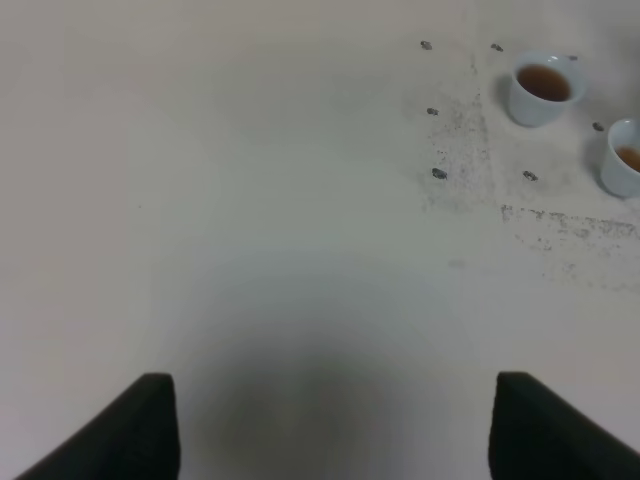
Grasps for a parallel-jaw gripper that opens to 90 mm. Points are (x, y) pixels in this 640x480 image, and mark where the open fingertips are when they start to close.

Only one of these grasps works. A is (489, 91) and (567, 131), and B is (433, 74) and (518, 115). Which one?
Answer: A

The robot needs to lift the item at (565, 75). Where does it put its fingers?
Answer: [[492, 79], [579, 121]]

